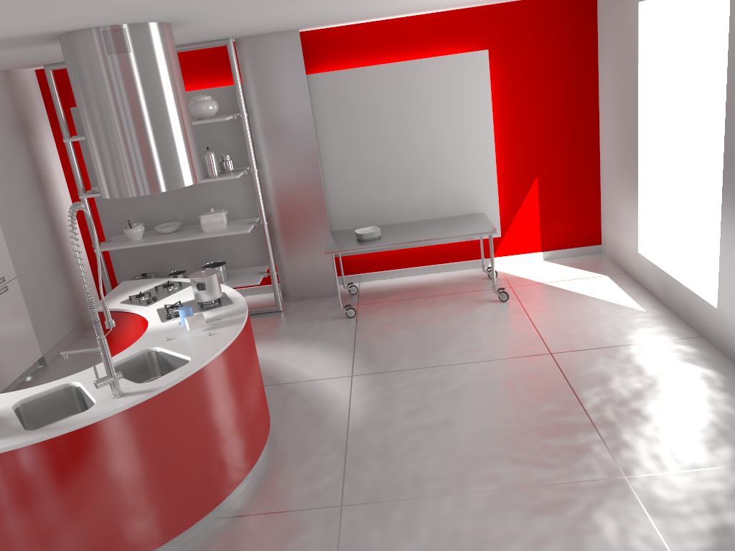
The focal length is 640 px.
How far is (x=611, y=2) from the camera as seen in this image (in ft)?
18.5

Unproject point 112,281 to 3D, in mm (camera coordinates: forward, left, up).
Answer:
(6969, 2794, -67)

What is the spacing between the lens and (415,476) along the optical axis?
3.57m

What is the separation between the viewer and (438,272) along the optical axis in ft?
22.5

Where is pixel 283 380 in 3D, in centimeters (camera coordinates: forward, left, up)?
(491, 65, -81)

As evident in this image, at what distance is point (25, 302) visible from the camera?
567 cm

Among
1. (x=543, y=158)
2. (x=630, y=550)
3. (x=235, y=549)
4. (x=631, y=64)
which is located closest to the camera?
(x=630, y=550)

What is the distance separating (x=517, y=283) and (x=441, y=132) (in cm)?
165

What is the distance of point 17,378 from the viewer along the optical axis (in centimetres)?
550

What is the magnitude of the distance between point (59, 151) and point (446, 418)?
194 inches

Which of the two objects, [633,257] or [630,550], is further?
[633,257]

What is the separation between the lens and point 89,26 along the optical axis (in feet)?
11.3

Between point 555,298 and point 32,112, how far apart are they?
5267mm

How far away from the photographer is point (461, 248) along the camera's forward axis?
679cm

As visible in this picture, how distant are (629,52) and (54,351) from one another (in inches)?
229

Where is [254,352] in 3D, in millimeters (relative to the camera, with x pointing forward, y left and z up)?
(3930, 698, -476)

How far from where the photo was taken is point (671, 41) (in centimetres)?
518

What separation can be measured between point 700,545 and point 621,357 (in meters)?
1.86

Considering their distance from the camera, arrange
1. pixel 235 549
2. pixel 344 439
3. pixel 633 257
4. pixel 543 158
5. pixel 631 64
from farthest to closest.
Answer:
pixel 543 158 > pixel 633 257 > pixel 631 64 > pixel 344 439 > pixel 235 549

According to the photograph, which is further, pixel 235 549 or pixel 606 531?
pixel 235 549

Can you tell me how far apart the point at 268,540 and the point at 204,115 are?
3852mm

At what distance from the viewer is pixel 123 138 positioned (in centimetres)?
369
